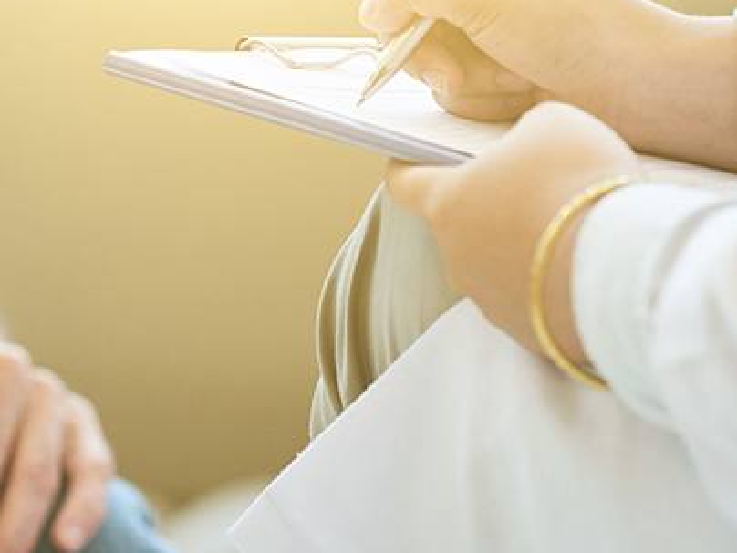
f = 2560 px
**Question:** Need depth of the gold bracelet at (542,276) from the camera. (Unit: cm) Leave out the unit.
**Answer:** 86.2

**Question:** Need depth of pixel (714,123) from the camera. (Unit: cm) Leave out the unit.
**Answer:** 100.2

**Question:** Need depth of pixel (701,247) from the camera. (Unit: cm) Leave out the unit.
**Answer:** 82.4

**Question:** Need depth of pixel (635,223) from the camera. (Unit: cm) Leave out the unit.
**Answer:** 84.2

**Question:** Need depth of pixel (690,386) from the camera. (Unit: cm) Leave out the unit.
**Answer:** 81.5

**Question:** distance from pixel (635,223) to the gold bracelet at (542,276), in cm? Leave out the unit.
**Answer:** 4.0

